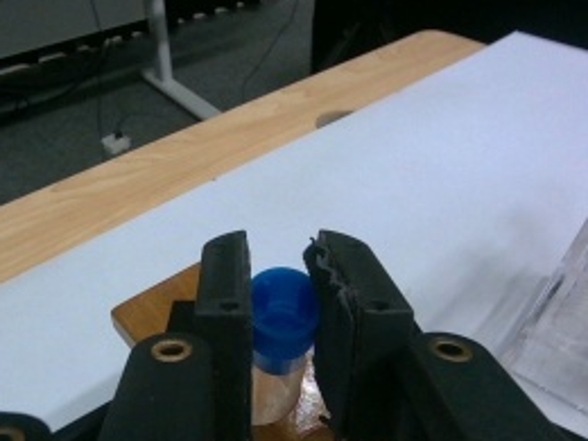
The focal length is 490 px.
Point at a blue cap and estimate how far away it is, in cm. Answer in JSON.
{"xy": [283, 295], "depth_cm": 8.9}
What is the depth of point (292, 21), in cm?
228.8
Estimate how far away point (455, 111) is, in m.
0.395
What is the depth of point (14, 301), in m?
0.260
